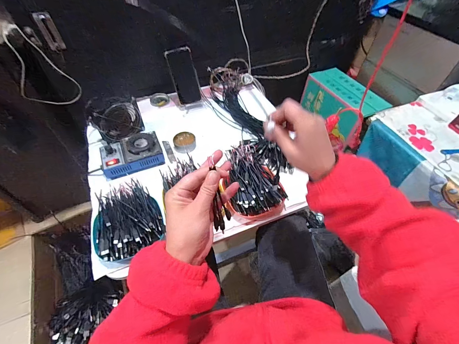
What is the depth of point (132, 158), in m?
0.591
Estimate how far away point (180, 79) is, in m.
0.763
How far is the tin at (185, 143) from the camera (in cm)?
67.5
